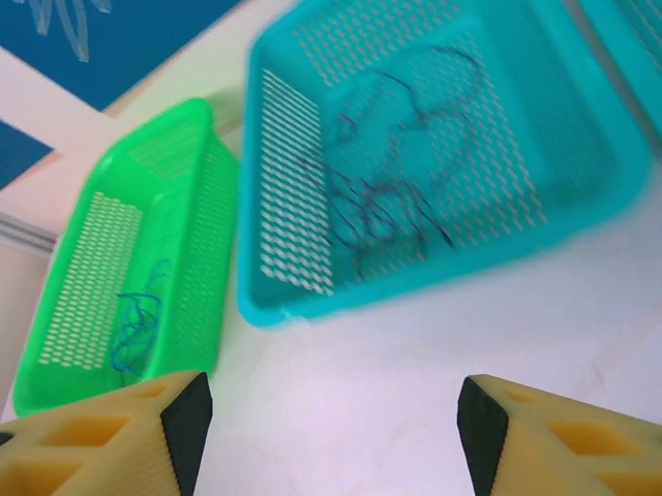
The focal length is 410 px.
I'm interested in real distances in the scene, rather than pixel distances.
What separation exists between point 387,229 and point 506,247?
0.17 m

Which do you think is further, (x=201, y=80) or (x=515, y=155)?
(x=201, y=80)

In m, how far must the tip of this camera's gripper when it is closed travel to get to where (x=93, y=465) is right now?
0.05

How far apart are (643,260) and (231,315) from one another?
0.37m

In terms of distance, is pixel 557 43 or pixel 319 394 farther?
pixel 319 394

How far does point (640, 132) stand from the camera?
7.67 inches

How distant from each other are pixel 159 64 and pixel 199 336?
0.35 meters

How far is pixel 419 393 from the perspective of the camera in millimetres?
307

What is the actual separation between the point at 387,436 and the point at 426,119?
292 mm

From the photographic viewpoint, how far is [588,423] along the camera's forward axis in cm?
7.0

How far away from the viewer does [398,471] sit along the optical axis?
293mm

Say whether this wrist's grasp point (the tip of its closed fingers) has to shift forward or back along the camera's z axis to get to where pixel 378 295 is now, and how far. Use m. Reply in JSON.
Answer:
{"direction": "forward", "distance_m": 0.147}

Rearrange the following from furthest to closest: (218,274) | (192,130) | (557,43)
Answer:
(192,130), (218,274), (557,43)

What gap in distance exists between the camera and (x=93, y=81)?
1.749ft

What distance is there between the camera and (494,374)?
283 mm

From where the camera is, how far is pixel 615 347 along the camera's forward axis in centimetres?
25.2

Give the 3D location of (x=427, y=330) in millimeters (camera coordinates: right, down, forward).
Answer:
(78, 65, 323)

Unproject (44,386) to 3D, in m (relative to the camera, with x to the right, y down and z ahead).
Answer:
(-0.329, 0.161, 0.466)

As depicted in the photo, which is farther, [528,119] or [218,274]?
[218,274]

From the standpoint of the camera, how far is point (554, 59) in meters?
0.25

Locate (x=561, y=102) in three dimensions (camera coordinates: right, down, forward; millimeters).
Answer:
(147, -92, 255)

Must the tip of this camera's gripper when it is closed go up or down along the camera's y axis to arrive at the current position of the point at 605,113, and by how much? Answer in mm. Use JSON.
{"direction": "up", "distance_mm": 103}

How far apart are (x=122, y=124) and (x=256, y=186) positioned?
369 mm

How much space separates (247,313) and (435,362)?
0.15 meters

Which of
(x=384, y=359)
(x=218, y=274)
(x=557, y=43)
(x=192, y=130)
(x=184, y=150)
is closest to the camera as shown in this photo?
(x=557, y=43)

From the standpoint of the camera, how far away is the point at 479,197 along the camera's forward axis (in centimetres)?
34.0

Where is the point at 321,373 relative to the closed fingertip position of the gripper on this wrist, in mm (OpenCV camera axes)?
(-8, 78, 267)
